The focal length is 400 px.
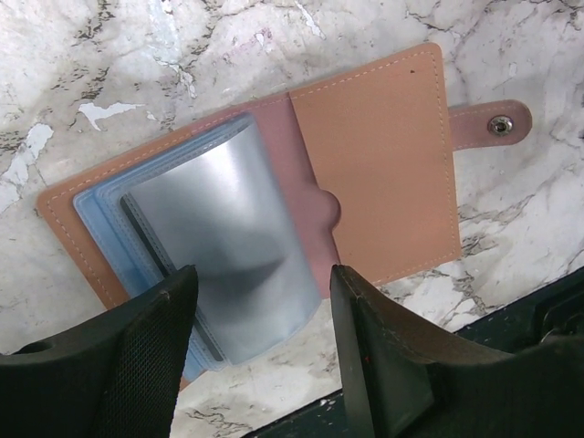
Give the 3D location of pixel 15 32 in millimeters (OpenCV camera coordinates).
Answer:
(-85, -57, 119)

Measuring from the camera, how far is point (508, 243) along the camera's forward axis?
0.877 feet

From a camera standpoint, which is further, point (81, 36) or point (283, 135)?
point (283, 135)

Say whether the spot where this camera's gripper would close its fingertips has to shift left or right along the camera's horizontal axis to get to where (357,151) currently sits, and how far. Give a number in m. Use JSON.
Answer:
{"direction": "right", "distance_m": 0.037}

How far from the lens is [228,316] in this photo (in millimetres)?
163

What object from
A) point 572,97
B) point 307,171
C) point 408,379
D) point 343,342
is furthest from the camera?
point 572,97

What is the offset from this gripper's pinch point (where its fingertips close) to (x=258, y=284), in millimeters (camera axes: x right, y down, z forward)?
(-3, 7, 14)

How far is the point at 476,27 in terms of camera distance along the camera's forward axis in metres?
0.200

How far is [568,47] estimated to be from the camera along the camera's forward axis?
0.775 feet

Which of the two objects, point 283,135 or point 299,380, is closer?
point 283,135

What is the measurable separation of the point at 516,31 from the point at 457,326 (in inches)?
7.18

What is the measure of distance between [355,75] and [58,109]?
10.4 centimetres

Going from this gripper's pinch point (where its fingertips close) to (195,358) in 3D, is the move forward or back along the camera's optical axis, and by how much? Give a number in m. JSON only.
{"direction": "forward", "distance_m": 0.020}

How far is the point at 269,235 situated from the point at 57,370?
111mm

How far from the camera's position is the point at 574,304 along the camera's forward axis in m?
0.319

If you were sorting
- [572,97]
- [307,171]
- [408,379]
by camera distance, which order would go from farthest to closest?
[572,97] > [307,171] > [408,379]

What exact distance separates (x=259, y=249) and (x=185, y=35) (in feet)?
0.276

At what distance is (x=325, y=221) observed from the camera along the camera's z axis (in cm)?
17.7

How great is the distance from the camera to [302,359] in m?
0.214

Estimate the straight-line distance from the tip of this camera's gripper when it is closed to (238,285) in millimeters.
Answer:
17

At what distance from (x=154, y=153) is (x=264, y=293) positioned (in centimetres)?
7.1

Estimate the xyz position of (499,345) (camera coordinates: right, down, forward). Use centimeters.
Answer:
(15.8, 9.6, 30.2)

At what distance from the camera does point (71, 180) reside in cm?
13.3

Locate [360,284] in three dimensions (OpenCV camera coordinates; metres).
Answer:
(0.021, 0.020, 0.119)

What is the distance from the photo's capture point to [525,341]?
31.7 centimetres

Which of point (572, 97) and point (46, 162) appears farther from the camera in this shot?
point (572, 97)

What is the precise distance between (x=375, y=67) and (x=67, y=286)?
0.466 ft
